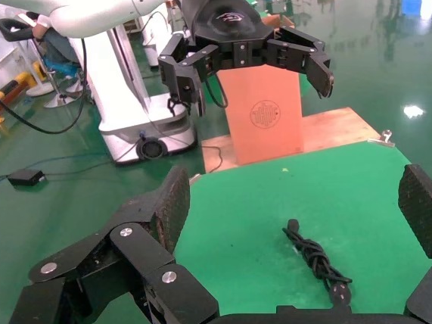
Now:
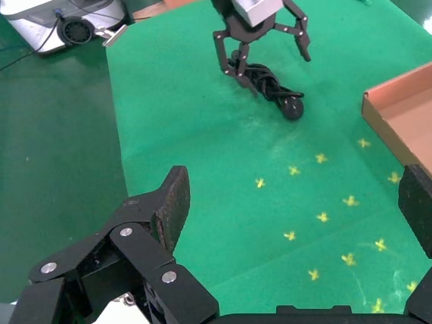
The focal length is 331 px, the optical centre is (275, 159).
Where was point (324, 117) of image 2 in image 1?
[368, 306]
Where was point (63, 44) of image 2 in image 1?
[137, 157]
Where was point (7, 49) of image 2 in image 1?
[92, 154]
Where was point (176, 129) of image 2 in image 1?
[225, 289]
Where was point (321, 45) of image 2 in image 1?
[370, 225]
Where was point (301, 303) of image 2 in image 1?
out of view
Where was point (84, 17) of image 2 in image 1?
[161, 138]
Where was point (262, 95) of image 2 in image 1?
[310, 269]
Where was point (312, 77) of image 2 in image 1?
[359, 258]
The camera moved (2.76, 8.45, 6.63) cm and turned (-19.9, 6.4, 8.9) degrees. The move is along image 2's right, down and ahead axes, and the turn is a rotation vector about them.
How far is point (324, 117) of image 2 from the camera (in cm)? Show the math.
Same point in image 1: (368, 306)
Lens distortion: small
Without the rotation = (368, 306) rotated by (19.9, -6.4, -8.9) degrees = (334, 169)
Parallax in y = 169 - 117 = 52 px
Pixels from centre = 169 - 159 = 10 px
Depth = (focal length * move down - pixels from centre * move ahead) / parallax = (331 * 8.45 - 10 * 6.63) / 52 = (2796.95 - 66.3) / 52 = 2730.65 / 52 = 52.5 cm
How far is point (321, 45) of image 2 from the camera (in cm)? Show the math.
Same point in image 1: (370, 225)
Lens distortion: small
Without the rotation = (370, 225) rotated by (19.9, -6.4, -8.9) degrees = (331, 97)
Parallax in y = 97 - 45 = 52 px
Pixels from centre = 97 - 159 = -62 px
Depth = (focal length * move down - pixels from centre * move ahead) / parallax = (331 * 8.45 - (-62) * 6.63) / 52 = (2796.95 - (-411.06)) / 52 = 3208.01 / 52 = 61.7 cm
